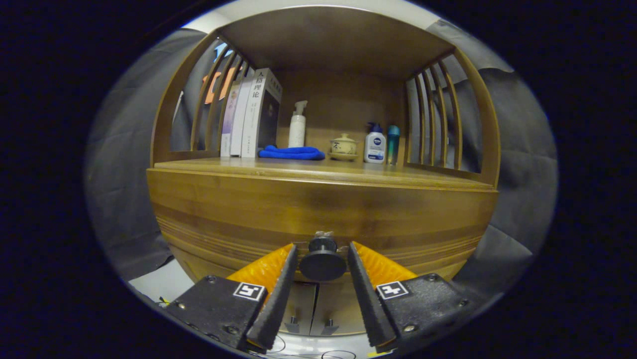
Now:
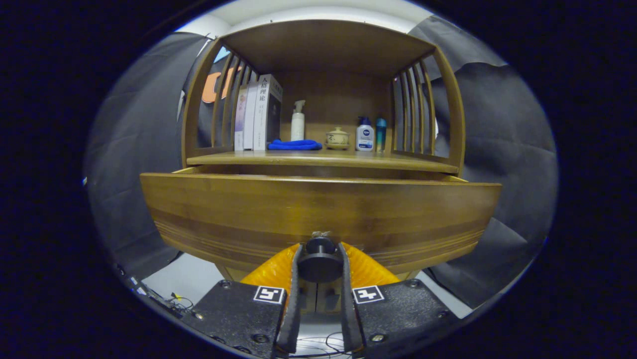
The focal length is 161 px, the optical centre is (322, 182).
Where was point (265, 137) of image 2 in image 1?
[256, 142]
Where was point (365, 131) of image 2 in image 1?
[376, 140]
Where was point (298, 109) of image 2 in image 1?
[299, 112]
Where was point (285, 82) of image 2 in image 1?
[286, 80]
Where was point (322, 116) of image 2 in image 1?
[326, 121]
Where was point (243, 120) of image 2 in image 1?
[232, 120]
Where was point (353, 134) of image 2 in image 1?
[361, 143]
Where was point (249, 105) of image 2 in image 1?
[240, 103]
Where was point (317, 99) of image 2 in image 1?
[322, 102]
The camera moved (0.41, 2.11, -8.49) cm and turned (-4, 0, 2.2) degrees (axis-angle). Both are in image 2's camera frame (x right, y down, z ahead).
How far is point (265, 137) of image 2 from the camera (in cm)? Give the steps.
In image 1: (256, 142)
Lens distortion: too large to triangulate
Estimated depth ≈ 39.6 cm
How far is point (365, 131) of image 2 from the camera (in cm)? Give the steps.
In image 1: (376, 140)
Lens distortion: too large to triangulate
Estimated depth ≈ 50.4 cm
